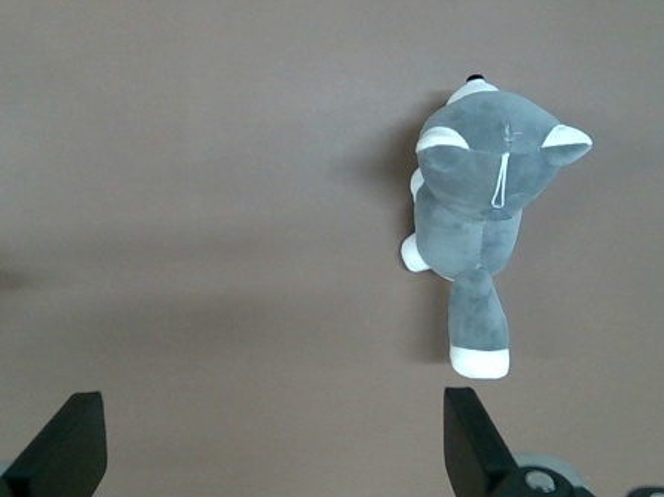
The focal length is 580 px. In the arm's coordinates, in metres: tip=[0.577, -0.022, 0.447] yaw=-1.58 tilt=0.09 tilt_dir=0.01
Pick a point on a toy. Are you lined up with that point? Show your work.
Toy: at (490, 149)
Where the gripper would land: (300, 235)
Error right in the picture ~ 0.153 m
Error up in the picture ~ 0.083 m
Picture right, in the arm's axes = (cos(yaw), sin(yaw)) = (cos(-1.58), sin(-1.58)) = (-0.009, -1.000)
Picture up, in the arm's axes = (-sin(yaw), cos(yaw)) = (1.000, -0.009)
Move = error right * picture right + error up * picture up = 0.153 * (-0.009, -1.000) + 0.083 * (1.000, -0.009) = (0.082, -0.154) m
Goal = tip + move = (0.577, -0.022) + (0.082, -0.154) = (0.659, -0.176) m
Length of the move = sqrt(0.082**2 + (-0.154)**2) = 0.174 m
Lined up (within 0.02 m)? 0.174 >= 0.02, so no
